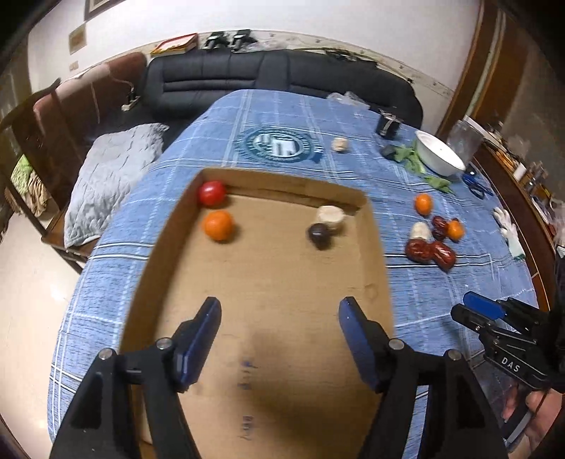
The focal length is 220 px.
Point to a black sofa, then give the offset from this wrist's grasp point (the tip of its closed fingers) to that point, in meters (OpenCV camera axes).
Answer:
(247, 78), offset (-0.176, -0.969, 0.830)

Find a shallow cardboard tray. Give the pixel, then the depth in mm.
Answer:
(380, 254), 194 mm

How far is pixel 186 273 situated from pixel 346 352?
16.3cm

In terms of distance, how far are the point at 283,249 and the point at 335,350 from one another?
0.110 metres

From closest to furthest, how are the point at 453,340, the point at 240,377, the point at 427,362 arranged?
1. the point at 427,362
2. the point at 240,377
3. the point at 453,340

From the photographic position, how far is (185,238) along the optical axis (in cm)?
21.1

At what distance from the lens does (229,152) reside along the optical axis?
31.2 cm

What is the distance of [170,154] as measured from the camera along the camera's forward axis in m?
0.291

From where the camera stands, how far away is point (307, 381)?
148mm

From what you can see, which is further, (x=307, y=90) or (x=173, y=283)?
(x=307, y=90)

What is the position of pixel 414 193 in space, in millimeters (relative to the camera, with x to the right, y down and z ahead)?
(238, -88, 322)

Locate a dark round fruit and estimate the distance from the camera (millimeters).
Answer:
(320, 235), 215 millimeters

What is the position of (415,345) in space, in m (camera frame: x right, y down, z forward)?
(0.142, 0.106, 0.174)

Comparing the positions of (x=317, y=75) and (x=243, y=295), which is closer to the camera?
(x=243, y=295)

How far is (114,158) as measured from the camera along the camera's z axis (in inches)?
21.76

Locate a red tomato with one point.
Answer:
(211,193)

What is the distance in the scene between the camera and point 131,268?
0.179 meters

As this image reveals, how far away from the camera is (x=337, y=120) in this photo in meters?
0.450

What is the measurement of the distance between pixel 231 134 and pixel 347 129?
0.862 ft

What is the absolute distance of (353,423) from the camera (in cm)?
12.7

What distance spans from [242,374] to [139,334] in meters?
0.088
